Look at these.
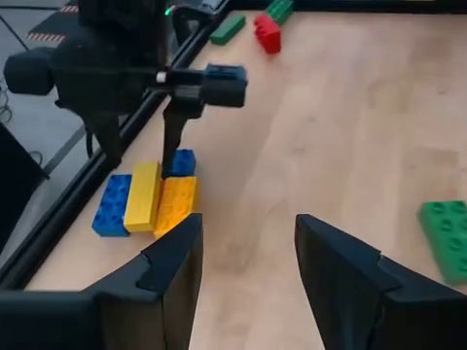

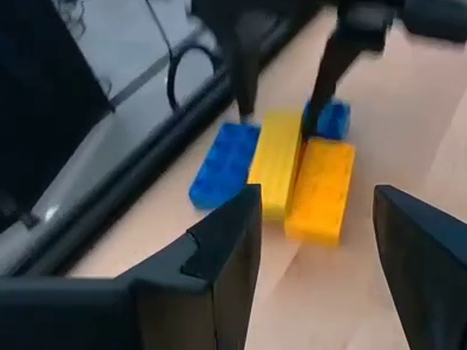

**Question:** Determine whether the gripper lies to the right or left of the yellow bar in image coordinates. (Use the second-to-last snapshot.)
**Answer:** right

